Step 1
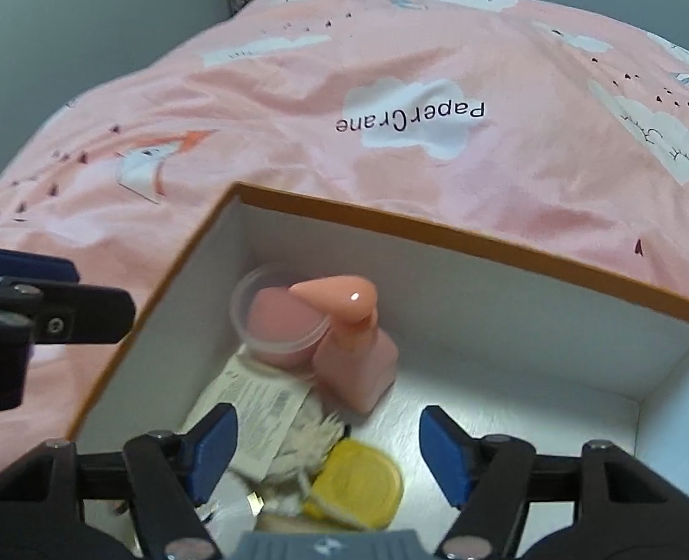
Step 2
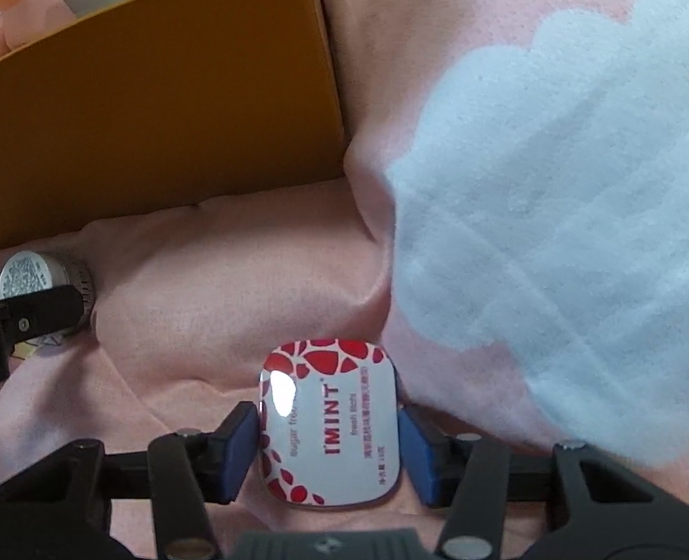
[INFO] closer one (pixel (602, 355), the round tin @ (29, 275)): pixel (602, 355)
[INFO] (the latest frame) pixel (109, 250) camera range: 206 mm
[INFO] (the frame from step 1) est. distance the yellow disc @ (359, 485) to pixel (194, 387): 118 mm
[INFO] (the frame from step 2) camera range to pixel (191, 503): 68 mm
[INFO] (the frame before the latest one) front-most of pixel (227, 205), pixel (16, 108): pixel (227, 205)
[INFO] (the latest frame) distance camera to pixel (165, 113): 156 mm
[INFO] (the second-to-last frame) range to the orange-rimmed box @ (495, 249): 238 mm
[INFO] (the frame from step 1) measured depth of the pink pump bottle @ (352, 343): 253 mm
